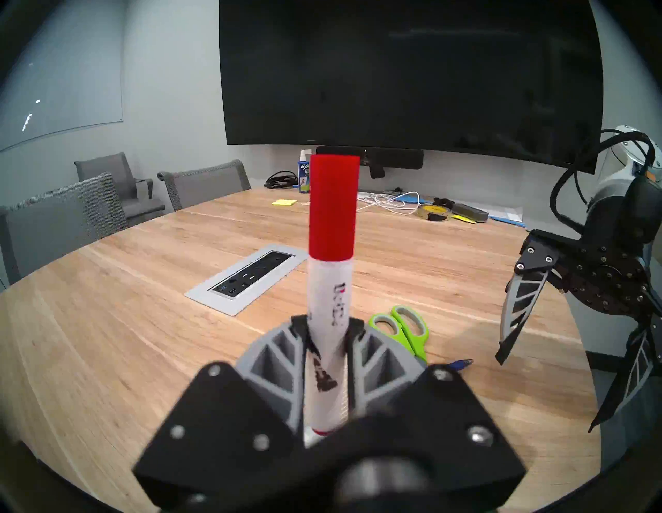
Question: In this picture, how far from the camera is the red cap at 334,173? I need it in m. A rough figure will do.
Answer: About 0.08 m from the camera.

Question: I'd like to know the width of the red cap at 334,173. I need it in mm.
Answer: I'd put it at 16 mm.

